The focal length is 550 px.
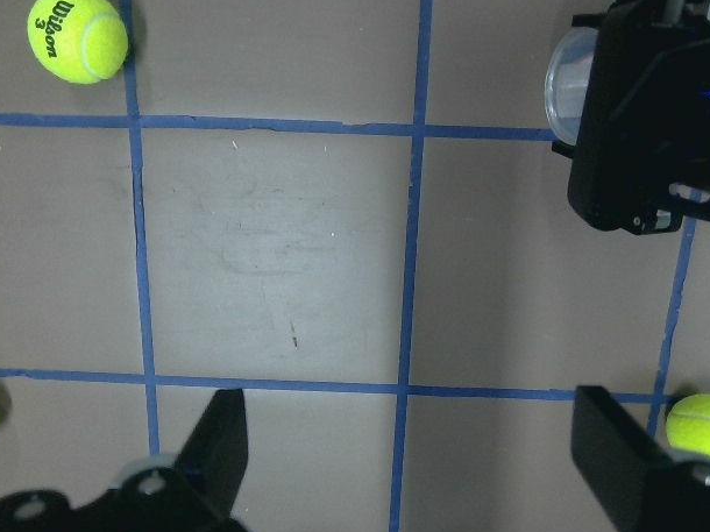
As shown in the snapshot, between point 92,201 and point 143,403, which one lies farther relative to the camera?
point 143,403

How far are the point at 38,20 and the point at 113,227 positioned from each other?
6.70 inches

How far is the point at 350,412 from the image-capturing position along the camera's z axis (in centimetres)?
52.2

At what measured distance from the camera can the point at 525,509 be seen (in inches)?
21.29

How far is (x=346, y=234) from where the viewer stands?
1.573 ft

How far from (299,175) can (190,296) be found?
15.0cm

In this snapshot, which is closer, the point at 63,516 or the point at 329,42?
the point at 63,516

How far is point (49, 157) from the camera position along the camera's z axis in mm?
473

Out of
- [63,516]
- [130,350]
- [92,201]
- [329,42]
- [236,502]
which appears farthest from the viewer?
[236,502]

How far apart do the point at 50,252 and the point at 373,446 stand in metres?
0.348

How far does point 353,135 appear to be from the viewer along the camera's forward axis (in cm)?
45.8

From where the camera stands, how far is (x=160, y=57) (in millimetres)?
449

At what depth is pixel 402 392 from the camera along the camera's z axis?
51.4cm

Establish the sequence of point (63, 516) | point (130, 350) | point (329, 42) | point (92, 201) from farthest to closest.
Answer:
point (130, 350), point (92, 201), point (329, 42), point (63, 516)

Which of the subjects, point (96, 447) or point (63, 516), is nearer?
point (63, 516)

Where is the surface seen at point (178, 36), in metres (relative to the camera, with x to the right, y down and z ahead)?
(-0.143, -0.186, 0.445)

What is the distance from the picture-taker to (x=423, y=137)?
0.456 meters

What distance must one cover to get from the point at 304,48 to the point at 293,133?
0.223ft

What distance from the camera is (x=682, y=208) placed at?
0.241m

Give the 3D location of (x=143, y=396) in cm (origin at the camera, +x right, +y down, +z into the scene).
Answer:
(-20.2, 12.5, 52.6)

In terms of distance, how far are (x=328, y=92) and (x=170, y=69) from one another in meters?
0.131

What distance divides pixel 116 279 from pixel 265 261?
0.137m

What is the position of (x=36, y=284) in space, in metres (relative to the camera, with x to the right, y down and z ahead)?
(-0.290, 0.017, 0.502)
